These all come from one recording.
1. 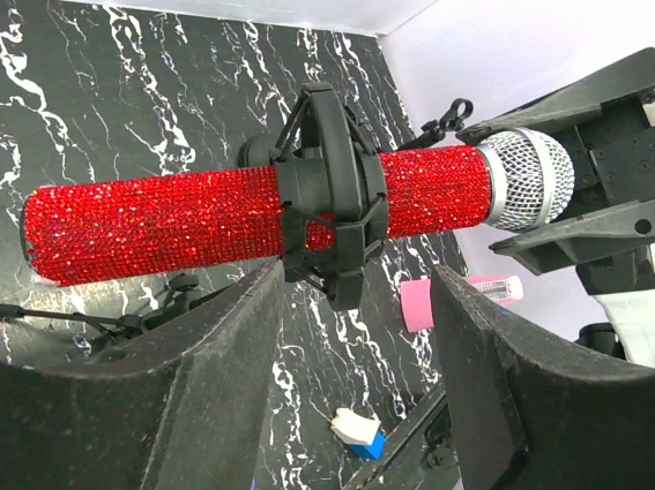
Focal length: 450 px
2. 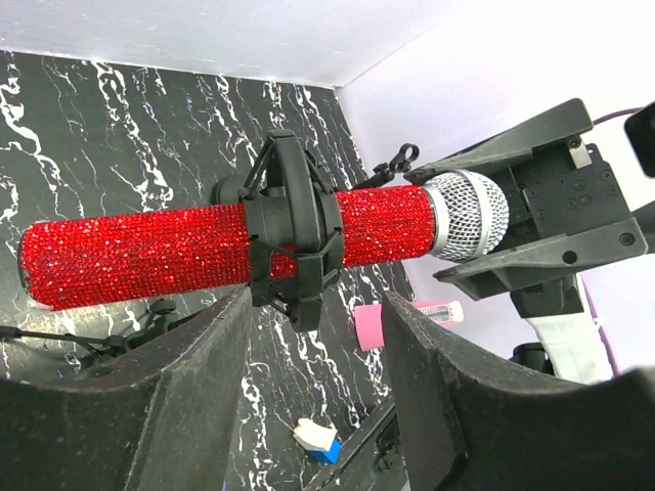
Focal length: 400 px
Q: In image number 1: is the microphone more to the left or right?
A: left
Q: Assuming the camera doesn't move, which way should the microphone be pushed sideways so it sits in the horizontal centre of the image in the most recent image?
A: right
